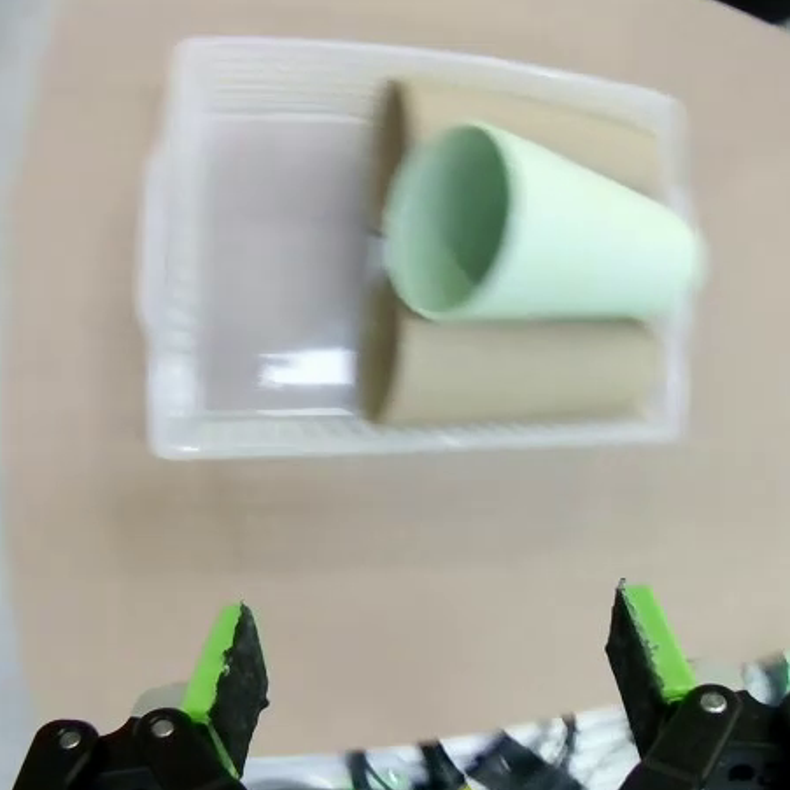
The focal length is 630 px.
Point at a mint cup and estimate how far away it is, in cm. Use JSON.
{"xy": [557, 247], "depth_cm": 26.0}
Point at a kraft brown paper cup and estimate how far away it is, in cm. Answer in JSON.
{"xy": [424, 373], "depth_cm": 29.8}
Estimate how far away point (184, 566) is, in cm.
36.2
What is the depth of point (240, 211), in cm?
35.4
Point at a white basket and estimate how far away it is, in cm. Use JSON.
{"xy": [258, 268], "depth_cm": 36.0}
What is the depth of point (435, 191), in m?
0.29
